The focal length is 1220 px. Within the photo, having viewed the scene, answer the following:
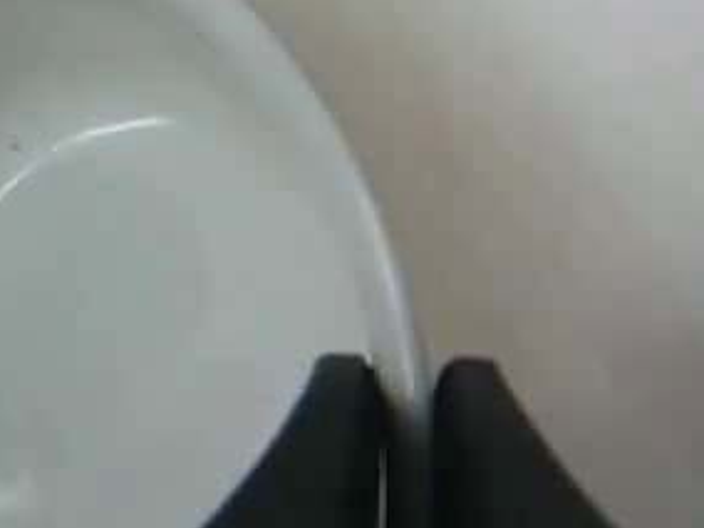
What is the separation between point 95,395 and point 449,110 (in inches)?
2.43

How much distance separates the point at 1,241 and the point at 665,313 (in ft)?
0.298

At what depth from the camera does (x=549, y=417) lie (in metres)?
0.166

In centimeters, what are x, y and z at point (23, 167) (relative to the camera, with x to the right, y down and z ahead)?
(-4.5, -1.3, 17.0)

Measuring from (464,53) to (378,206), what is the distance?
0.024 metres

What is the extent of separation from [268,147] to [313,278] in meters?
0.018

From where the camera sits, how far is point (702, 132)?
15.3cm

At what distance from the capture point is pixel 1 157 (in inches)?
6.66

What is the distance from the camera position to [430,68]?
6.42 inches

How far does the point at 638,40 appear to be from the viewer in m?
0.154

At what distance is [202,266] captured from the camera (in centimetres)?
16.3

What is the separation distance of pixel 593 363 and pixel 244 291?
0.047 m

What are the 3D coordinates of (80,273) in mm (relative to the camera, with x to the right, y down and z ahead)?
(-37, 1, 169)

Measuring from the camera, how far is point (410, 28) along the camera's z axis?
0.163m

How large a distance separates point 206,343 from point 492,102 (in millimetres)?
49

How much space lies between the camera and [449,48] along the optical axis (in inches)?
6.37

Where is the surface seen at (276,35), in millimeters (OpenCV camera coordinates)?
(-11, -32, 170)

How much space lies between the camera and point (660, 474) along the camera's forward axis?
16.2 centimetres
